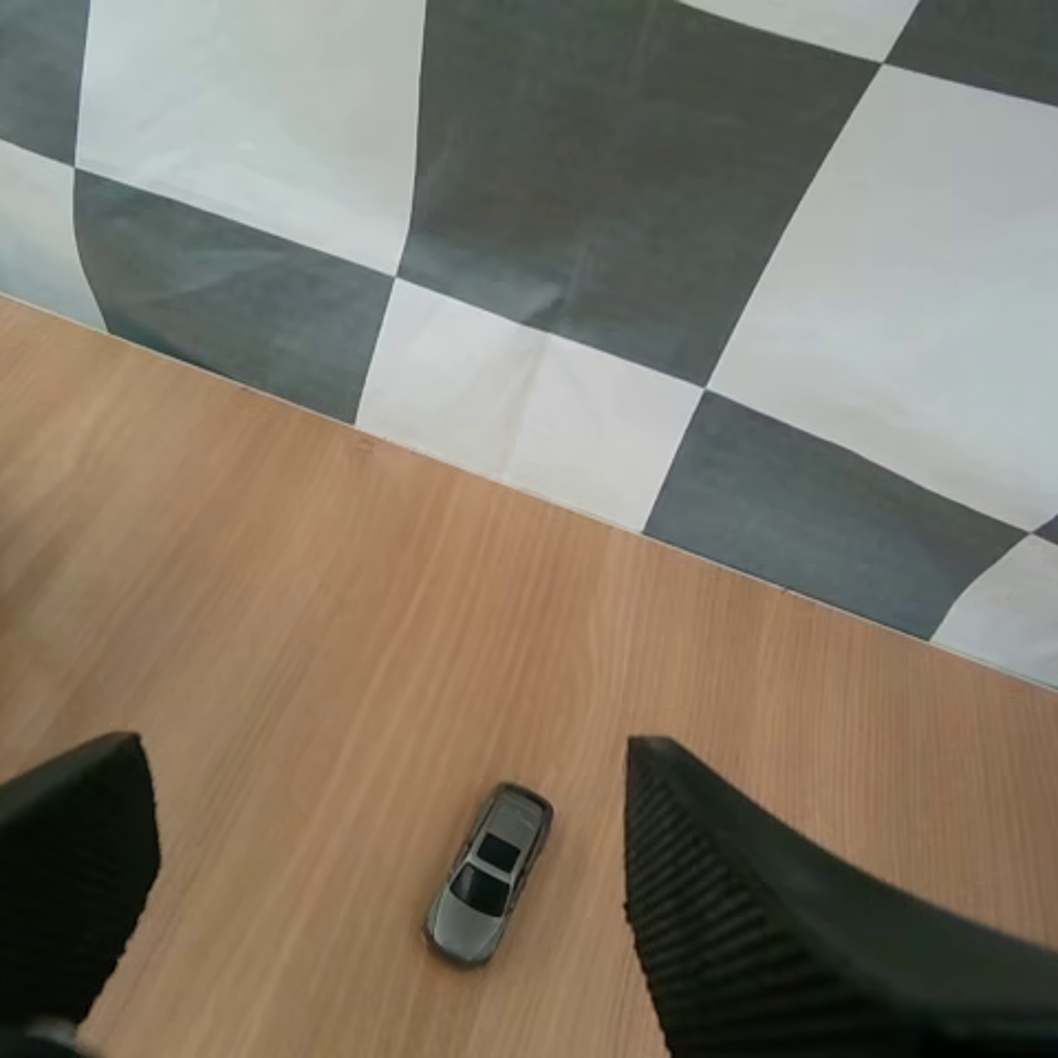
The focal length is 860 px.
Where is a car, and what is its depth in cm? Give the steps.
Pixel: (472, 909)
Edge pixels: (448, 958), (530, 792)
Span in the image = √((530 − 448)² + (958 − 792)²) = 185 px
Physical span ≈ 6.3 cm
Distance = focal length × physical span / span in the image = 860 × 6.3 / 185 = 29.3 cm
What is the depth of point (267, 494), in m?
0.401
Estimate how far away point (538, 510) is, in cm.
42.9
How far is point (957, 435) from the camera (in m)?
0.360
